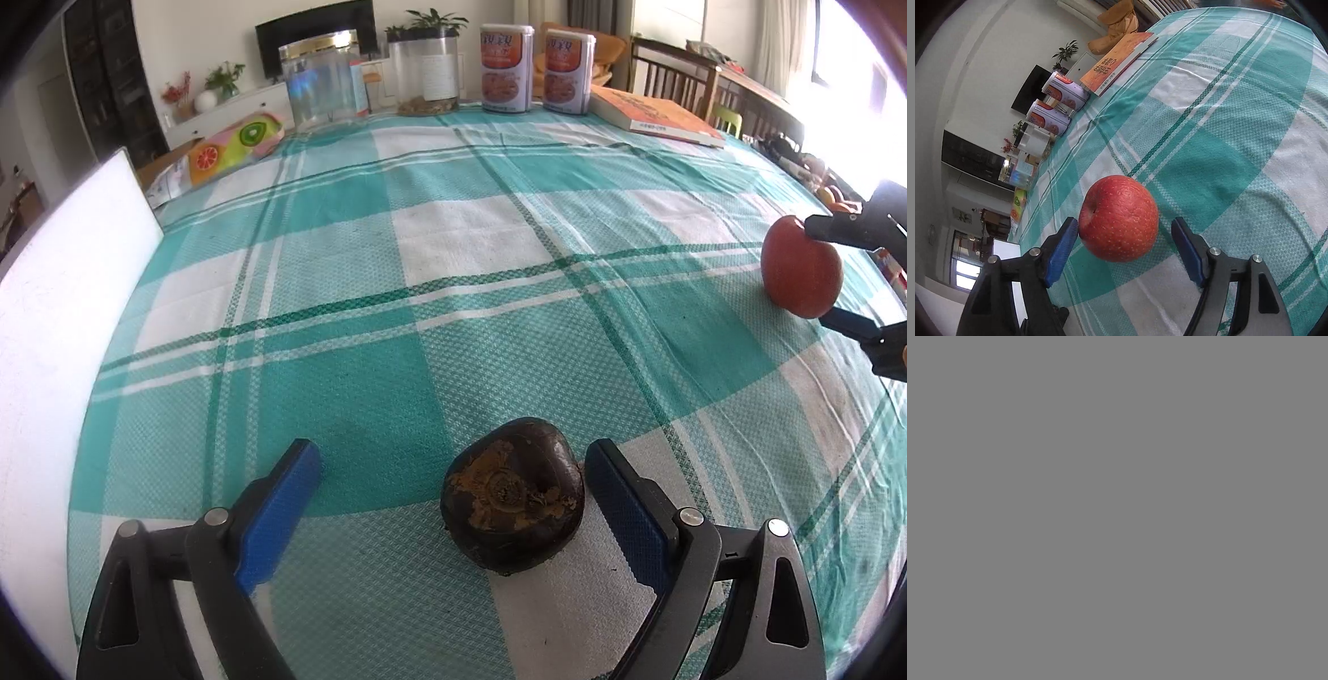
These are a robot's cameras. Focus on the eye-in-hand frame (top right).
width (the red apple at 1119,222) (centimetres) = 6.2
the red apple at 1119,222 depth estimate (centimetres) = 9.8
